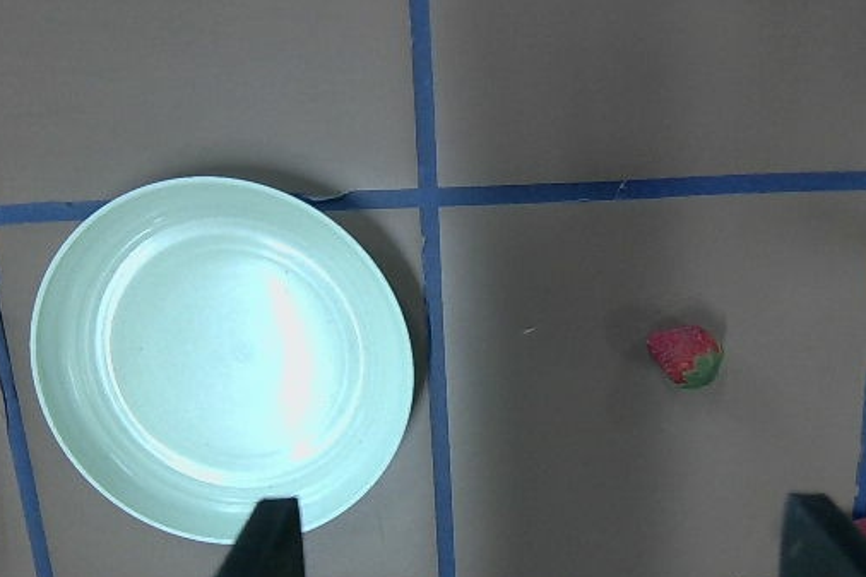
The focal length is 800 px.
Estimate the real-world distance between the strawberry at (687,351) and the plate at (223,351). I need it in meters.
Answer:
0.243
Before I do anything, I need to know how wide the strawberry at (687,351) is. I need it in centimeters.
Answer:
3.0
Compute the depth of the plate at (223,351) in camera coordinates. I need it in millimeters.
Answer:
428
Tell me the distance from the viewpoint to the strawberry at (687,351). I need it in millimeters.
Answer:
405
